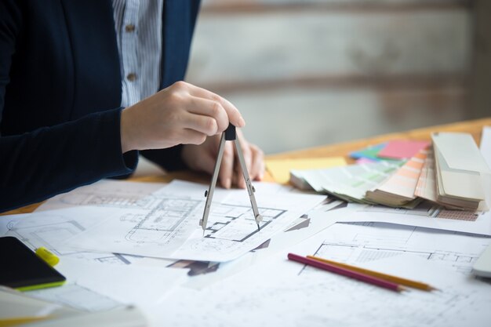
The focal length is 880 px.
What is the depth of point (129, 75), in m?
1.49
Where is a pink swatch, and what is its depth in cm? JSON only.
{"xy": [401, 149], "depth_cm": 150.3}
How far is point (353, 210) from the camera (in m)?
1.22
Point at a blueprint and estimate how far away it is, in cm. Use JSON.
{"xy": [185, 227], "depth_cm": 116.2}
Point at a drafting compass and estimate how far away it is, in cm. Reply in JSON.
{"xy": [249, 185], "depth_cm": 117.5}
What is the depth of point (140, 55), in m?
1.50
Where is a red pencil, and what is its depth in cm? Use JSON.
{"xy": [346, 272], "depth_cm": 102.3}
